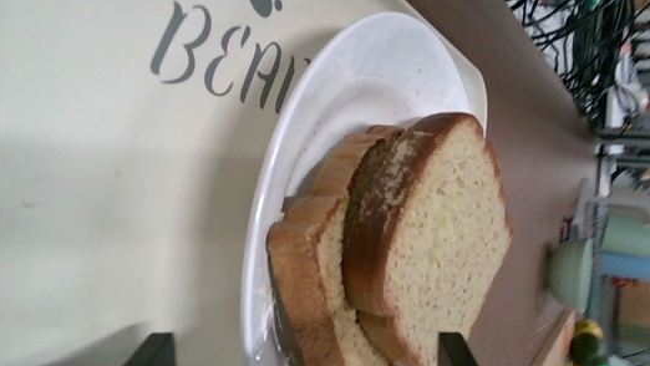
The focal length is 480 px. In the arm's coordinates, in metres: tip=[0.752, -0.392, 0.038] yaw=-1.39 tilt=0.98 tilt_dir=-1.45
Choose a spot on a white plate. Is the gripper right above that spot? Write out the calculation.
White plate: pixel (387, 70)
Spot straight below the gripper: (261, 330)
Offset right in the image ≈ 0.102 m
Offset up in the image ≈ 0.096 m
Image right, in the arm's axes = (cos(yaw), sin(yaw)) = (cos(-1.39), sin(-1.39)) = (0.180, -0.984)
Image up, in the arm's axes = (-sin(yaw), cos(yaw)) = (0.984, 0.180)
Move = offset right × image right + offset up × image up = 0.102 × (0.180, -0.984) + 0.096 × (0.984, 0.180) = (0.113, -0.083) m
New position = tip + move = (0.752, -0.392) + (0.113, -0.083) = (0.865, -0.475) m
Distance to move = √(0.113² + (-0.083)²) = 0.140 m
Lined up (within 0.02 m)? 0.140 ≥ 0.02, so no
